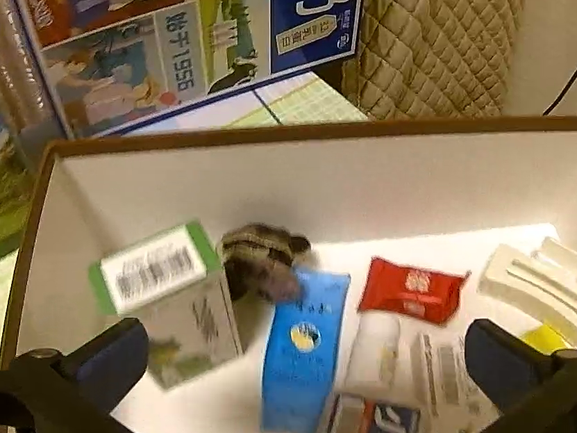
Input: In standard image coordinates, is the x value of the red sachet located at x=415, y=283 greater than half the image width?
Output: yes
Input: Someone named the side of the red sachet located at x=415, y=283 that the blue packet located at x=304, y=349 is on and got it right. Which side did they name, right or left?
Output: left
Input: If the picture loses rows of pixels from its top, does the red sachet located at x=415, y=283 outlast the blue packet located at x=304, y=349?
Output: no
